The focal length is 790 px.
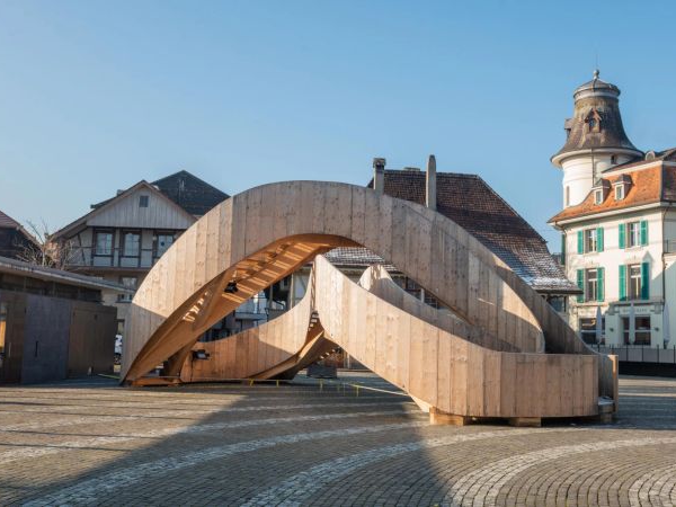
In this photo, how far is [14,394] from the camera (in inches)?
777

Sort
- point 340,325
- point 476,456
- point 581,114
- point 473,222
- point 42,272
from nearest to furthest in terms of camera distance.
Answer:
point 476,456
point 340,325
point 42,272
point 473,222
point 581,114

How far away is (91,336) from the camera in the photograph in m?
28.7

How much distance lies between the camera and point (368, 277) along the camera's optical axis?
865 inches

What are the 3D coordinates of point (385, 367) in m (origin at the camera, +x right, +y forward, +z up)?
(0.92, 15.05, -2.18)

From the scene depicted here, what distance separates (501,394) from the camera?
13943 millimetres

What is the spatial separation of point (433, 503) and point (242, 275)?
46.3ft

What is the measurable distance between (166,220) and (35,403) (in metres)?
29.8

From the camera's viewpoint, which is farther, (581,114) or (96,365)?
(581,114)

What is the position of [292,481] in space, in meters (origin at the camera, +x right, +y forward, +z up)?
(-0.49, 8.68, -2.49)

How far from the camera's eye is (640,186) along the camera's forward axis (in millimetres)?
46561

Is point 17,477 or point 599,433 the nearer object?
point 17,477

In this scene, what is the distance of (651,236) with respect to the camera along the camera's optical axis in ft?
148

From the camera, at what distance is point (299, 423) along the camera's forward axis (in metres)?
14.4

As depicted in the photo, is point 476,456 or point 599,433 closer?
point 476,456

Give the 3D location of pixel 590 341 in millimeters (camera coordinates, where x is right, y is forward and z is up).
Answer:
(15802, 48309, -5539)

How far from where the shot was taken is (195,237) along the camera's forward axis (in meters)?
19.2

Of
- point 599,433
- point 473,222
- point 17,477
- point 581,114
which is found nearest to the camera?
point 17,477

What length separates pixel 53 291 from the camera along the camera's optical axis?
93.6 ft

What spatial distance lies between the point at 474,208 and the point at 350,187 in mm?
30448

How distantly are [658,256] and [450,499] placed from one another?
4076 cm

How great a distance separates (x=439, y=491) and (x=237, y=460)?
3.02 m

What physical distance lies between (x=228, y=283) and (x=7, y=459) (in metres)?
10.8
